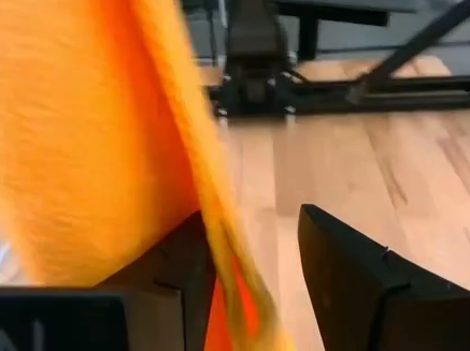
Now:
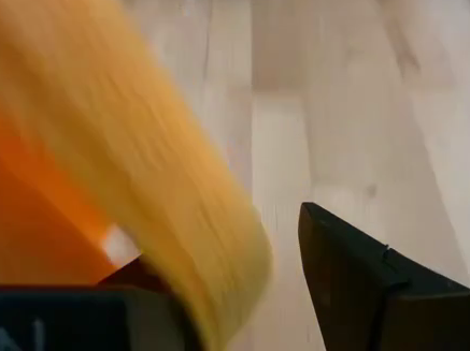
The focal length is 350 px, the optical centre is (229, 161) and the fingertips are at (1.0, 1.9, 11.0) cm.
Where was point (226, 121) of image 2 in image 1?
[256, 239]
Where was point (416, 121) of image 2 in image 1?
[407, 246]
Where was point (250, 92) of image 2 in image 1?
[274, 215]
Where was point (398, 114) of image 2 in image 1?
[393, 240]
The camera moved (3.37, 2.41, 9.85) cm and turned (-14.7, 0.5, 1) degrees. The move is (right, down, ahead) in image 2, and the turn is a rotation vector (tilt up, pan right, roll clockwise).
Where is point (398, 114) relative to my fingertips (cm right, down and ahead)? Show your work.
In image 1: (393, 240)
Lens distortion: small
With the camera's turn undone = (393, 240) rotated by (14.7, -0.5, -1) degrees = (386, 146)
Shift in y = 146 - 114 = 32 px
Pixels from centre = 146 - 161 = -15 px
Depth = (focal length * move down - pixels from centre * move ahead) / shift = (350 * 2.41 - (-15) * 9.85) / 32 = (843.5 - (-147.75)) / 32 = 991.25 / 32 = 31.0 cm
Right of the camera = (x - centre x) * depth / focal length = (398 - 229) * 31.0 / 350 = 15.0 cm
Down from the camera = (y - centre y) * depth / focal length = (114 - 161) * 31.0 / 350 = -4.2 cm
From the fingertips = (right, down, depth) - fingertips = (15.0, -4.2, 31.0) - (1.0, 1.9, 11.0) = (14.0, -6.1, 20.0) cm
Would closing now pinch that exact spot? no
